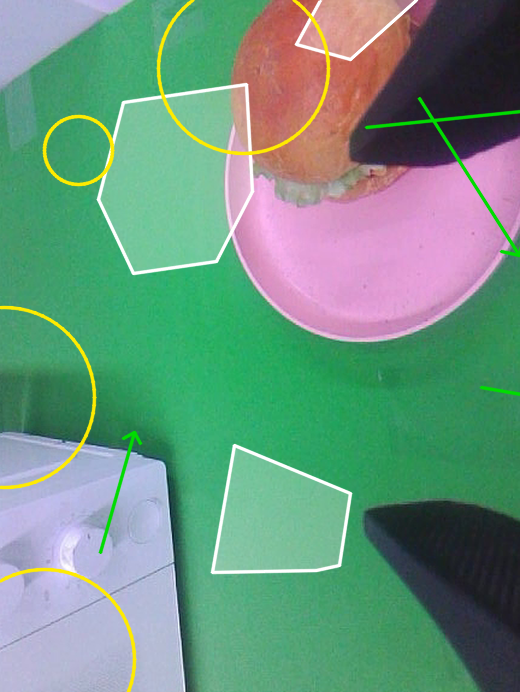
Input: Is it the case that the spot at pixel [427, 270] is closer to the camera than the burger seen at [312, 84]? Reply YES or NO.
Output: NO
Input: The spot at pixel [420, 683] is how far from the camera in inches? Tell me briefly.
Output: About 15.8 inches from the camera.
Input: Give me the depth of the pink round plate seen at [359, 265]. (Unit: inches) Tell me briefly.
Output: 15.5 inches, roughly.
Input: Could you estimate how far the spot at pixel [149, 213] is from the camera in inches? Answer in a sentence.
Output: I'd estimate 20.5 inches.
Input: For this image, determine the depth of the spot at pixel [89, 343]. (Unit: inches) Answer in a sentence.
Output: It's about 23.1 inches away.
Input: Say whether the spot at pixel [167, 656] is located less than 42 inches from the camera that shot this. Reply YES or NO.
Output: YES
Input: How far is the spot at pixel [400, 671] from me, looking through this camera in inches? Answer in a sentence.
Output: It's about 16.2 inches away.
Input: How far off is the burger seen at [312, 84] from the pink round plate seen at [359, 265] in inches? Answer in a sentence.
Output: I'd say 5.3 inches.
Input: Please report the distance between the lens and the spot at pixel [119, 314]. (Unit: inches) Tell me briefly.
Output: Somewhere near 21.9 inches.
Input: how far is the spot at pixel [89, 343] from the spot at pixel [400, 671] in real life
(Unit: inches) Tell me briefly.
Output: Approximately 15.2 inches.
